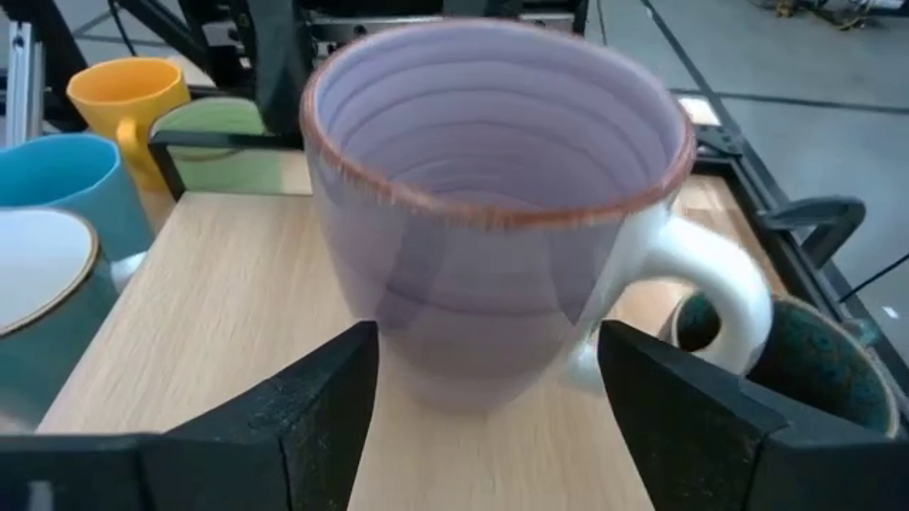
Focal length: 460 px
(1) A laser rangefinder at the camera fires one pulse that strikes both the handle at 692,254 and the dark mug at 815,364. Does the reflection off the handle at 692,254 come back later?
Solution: no
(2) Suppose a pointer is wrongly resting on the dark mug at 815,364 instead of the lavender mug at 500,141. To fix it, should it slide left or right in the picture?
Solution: left
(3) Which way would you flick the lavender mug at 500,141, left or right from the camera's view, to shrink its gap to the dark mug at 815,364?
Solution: right
